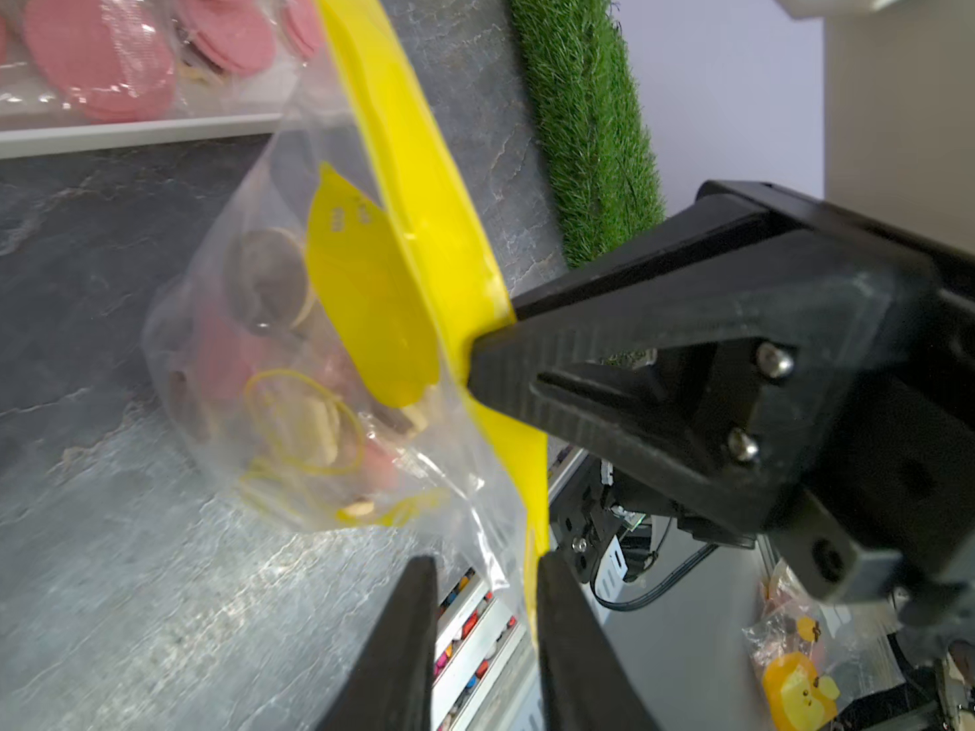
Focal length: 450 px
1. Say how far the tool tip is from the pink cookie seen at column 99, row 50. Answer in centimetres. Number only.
21.7
